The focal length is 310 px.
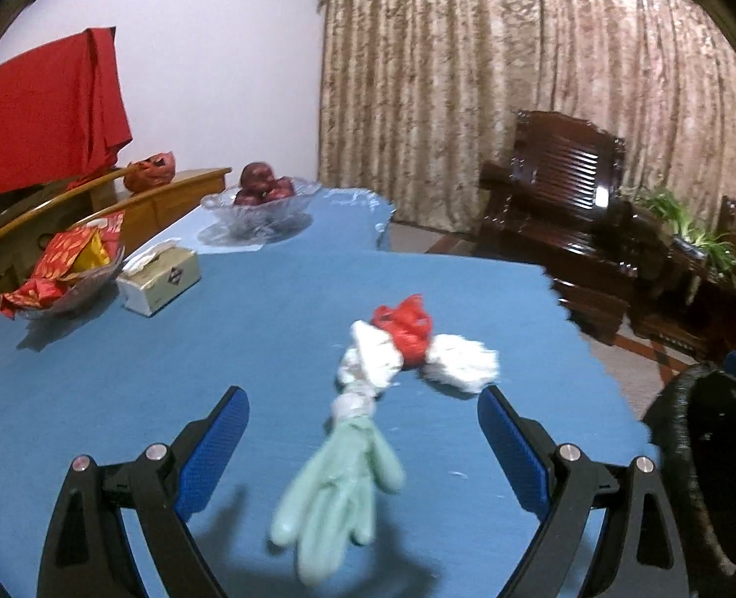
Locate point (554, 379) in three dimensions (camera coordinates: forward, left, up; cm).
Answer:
(27.2, -19.9, -8.3)

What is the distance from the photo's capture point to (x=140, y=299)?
333 mm

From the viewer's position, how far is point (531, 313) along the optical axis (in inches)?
14.72

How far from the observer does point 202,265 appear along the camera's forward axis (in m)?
0.467

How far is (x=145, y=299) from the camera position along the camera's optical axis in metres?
0.332

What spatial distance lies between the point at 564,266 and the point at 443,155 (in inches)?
48.94

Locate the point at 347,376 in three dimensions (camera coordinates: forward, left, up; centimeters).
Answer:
(25.1, 1.7, -6.5)

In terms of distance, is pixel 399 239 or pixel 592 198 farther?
pixel 399 239

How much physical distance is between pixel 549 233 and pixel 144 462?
151.0cm

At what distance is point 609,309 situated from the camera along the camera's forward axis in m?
1.017

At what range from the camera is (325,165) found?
2.394 m

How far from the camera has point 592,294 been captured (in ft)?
3.437

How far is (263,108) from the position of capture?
169.5 centimetres

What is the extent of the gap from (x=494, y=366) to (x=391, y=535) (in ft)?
0.573

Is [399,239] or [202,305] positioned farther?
[399,239]

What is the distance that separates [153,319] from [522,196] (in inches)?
70.18

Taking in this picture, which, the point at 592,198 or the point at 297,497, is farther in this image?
the point at 592,198

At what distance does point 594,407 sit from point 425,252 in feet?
5.346

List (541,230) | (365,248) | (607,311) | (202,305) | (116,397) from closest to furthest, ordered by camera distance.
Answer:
(116,397) → (202,305) → (365,248) → (607,311) → (541,230)

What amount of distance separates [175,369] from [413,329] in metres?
0.253

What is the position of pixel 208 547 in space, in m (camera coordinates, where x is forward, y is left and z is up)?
(0.131, 0.107, -0.165)

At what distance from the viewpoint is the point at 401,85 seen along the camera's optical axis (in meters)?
1.794

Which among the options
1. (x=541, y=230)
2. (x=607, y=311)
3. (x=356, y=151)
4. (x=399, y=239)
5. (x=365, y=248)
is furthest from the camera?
(x=356, y=151)
